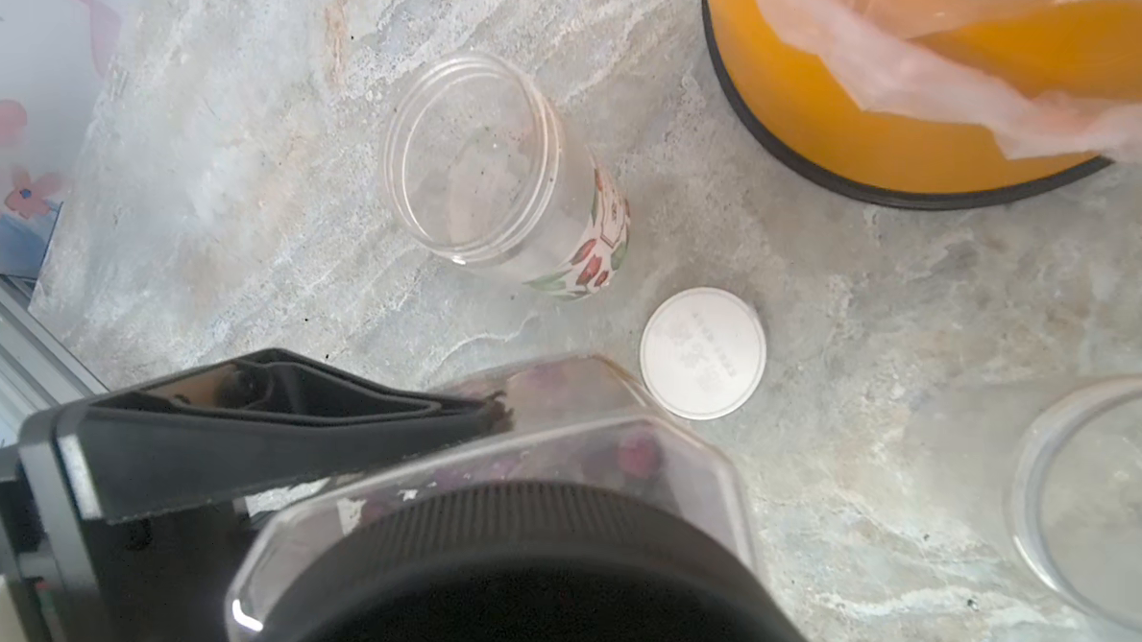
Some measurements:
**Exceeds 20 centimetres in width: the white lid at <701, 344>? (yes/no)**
No.

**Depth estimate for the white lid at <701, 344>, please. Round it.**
Maybe 0.33 metres.

